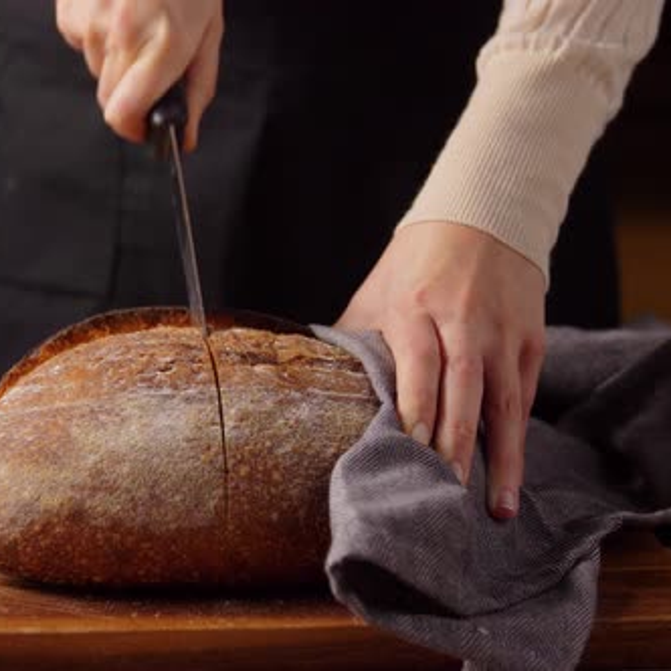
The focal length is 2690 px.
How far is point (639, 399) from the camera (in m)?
1.530
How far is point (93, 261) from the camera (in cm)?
174.9
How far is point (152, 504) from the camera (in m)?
1.316
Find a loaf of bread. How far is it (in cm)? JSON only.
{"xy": [156, 455], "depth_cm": 132.4}
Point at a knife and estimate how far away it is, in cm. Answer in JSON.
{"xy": [170, 152], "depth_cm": 145.5}
